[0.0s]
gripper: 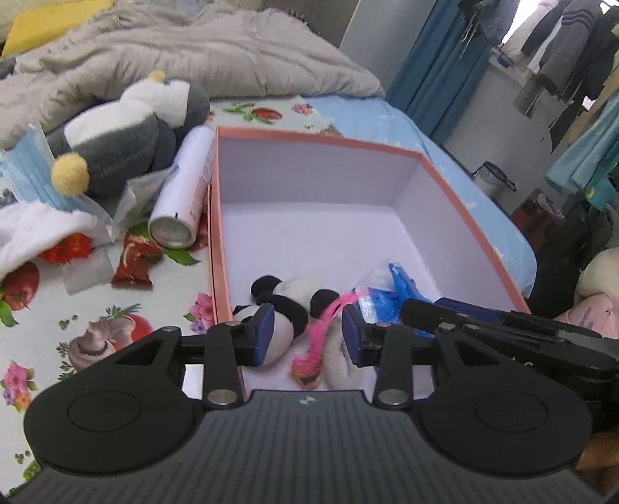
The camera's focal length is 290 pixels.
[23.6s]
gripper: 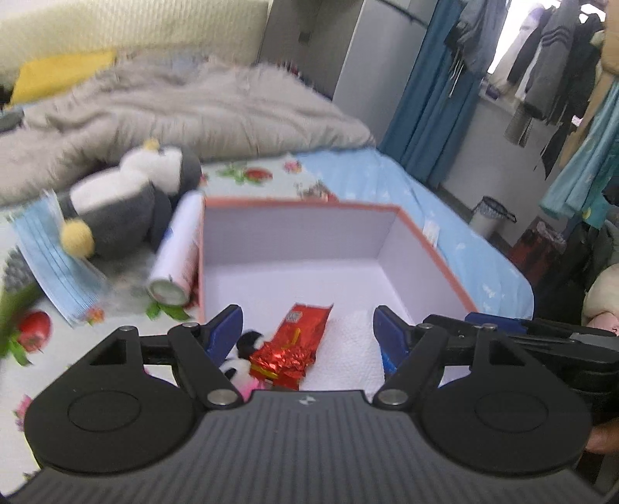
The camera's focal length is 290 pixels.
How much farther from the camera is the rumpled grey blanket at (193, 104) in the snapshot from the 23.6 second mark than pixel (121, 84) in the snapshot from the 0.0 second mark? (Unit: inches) 9.4
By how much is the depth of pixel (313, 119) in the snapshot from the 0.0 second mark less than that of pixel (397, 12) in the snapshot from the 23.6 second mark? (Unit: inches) 33.7
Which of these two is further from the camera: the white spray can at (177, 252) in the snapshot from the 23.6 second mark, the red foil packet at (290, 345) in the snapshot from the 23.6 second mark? white spray can
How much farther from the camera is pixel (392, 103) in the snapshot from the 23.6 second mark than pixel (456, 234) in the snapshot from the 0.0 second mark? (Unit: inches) 70.1
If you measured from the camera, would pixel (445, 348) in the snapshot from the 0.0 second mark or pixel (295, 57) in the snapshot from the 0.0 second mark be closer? pixel (445, 348) in the snapshot from the 0.0 second mark
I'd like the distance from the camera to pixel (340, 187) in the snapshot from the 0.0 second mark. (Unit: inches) 16.6
